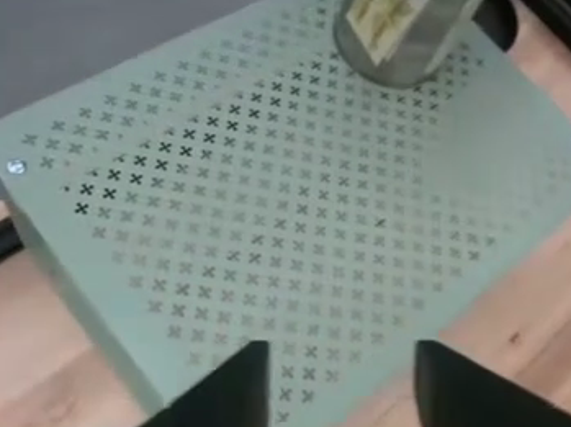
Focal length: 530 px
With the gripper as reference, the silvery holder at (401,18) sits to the right.
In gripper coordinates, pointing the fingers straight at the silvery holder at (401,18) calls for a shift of 0.044 metres right and 0.089 metres up.
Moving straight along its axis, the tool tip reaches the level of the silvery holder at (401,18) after 0.217 metres.
